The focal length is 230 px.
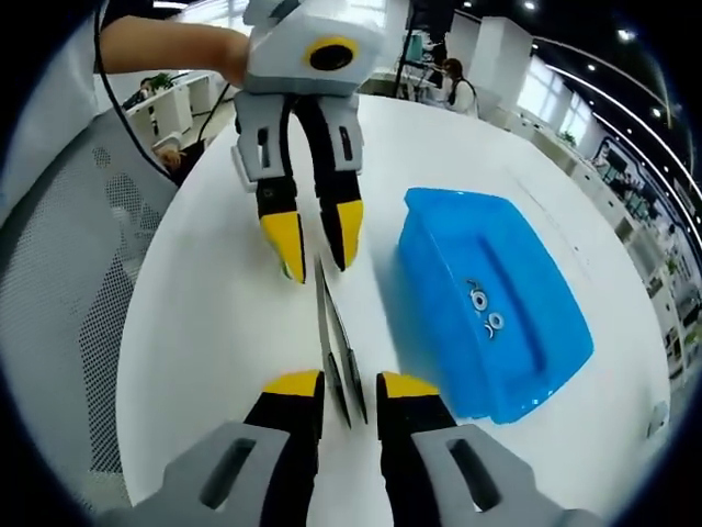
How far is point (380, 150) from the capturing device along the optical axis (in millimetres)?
315

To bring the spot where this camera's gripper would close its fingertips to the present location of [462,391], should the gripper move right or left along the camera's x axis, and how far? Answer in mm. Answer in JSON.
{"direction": "right", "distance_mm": 60}

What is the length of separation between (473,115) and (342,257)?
7.778ft

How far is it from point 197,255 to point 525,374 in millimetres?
290

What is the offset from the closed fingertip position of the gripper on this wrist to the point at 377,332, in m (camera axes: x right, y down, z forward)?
(0.013, -0.020, 0.025)

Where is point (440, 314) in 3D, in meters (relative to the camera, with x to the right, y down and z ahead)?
(0.055, 0.029, 0.137)

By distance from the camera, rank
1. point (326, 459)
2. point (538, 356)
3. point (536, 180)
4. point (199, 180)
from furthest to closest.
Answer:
1. point (536, 180)
2. point (199, 180)
3. point (538, 356)
4. point (326, 459)

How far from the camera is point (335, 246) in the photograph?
0.162 metres

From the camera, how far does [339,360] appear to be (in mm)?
136

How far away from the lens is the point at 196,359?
0.121 meters

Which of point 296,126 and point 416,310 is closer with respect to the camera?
point 416,310

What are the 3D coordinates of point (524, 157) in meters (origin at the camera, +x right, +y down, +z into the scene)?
(0.525, -0.340, 0.503)

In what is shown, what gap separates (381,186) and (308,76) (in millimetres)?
170

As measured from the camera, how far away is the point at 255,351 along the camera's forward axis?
13.2 cm

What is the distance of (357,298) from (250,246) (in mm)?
98

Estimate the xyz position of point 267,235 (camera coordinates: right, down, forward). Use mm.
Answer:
(-51, -20, 131)

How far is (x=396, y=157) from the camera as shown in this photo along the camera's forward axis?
30.9 centimetres

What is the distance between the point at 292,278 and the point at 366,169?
0.188 meters

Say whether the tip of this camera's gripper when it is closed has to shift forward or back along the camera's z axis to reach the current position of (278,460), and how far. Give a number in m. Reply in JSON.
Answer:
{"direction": "back", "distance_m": 0.082}

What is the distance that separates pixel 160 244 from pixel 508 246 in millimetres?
340

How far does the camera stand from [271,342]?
13.7cm

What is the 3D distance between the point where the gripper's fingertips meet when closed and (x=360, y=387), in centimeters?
0.8

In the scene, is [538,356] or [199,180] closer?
[538,356]

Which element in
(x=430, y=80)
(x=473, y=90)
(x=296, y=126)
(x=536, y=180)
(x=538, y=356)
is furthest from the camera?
(x=430, y=80)

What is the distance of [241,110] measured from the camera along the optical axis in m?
0.103

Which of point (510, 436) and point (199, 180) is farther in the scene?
point (199, 180)

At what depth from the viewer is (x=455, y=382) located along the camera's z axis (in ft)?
0.392
